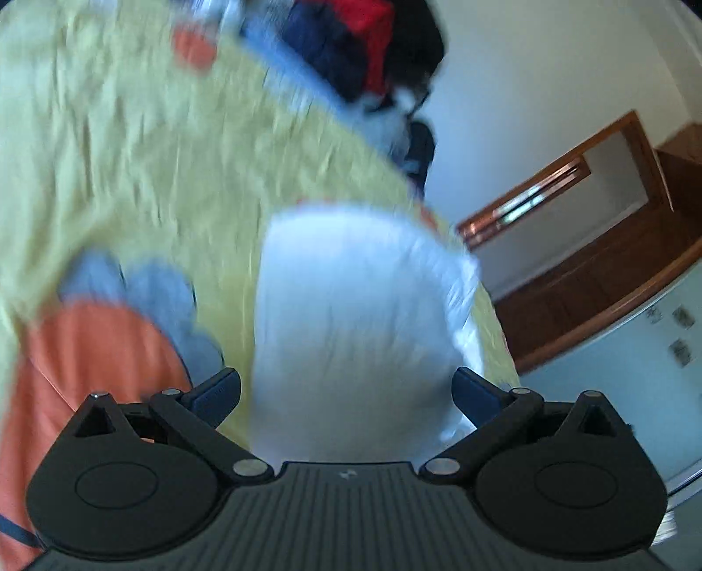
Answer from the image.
### How much distance lies between the yellow bedspread at (x=131, y=145) and point (x=575, y=380), point to point in centimeters?
about 141.0 centimeters

### What is the depth value of the yellow bedspread at (x=131, y=145) in centimeters?
about 17.6 centimeters

### Need the farther of point (x=223, y=112) and point (x=547, y=386) from the camera.
point (x=547, y=386)

